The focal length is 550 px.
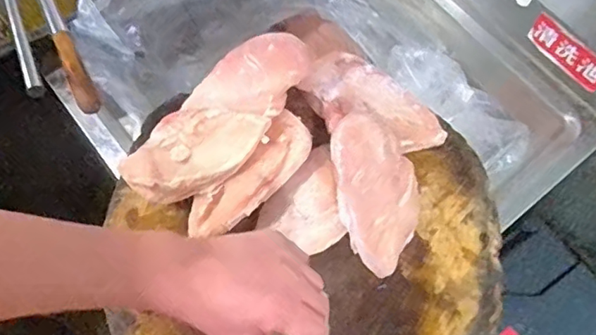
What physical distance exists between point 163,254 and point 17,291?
9.9 cm

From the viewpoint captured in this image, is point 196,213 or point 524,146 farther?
point 524,146

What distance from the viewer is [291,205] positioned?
22.67 inches

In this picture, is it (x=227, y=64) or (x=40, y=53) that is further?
(x=40, y=53)

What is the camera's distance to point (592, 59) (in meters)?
0.674

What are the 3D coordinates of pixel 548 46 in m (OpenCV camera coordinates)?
(0.325, -0.158, 0.709)

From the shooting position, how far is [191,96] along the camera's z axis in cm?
61.3

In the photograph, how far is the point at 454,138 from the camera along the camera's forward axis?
2.035 ft

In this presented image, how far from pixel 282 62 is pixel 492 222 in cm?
28.3

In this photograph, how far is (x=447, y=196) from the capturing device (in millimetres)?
600

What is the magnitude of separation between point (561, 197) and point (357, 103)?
566mm

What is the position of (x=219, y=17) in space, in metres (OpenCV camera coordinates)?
(-0.124, -0.237, 0.860)

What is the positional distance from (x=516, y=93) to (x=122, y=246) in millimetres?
583

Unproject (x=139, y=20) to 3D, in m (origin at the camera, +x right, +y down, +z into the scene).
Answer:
(-0.227, -0.211, 0.784)

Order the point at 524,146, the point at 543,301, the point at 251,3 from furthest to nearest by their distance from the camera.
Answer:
the point at 543,301 → the point at 251,3 → the point at 524,146

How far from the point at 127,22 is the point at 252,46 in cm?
27.0

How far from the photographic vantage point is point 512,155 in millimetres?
701

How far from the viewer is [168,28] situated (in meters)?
0.822

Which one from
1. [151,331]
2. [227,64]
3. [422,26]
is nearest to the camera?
[151,331]

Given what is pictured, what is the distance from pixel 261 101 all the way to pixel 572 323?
2.357 feet

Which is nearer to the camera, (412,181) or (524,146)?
(412,181)

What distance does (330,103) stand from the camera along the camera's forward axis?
59.7cm

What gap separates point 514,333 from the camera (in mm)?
939
